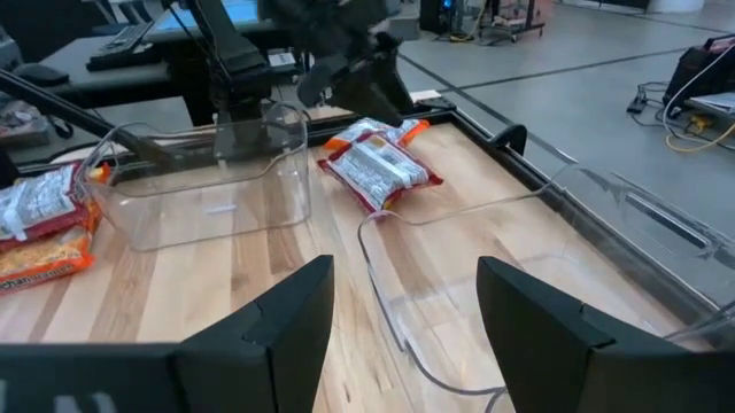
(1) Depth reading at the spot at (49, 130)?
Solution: 2.85 metres.
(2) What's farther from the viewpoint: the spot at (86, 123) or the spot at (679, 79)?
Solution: The spot at (679, 79).
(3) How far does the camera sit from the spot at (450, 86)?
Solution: 3.76 metres.
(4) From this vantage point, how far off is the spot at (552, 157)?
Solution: 2.53 metres.
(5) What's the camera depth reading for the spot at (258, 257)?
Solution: 0.44 metres.
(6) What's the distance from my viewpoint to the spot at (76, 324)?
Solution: 0.38 metres.
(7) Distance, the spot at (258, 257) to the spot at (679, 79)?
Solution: 3.61 metres.
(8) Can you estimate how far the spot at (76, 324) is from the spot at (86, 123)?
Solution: 0.32 metres.
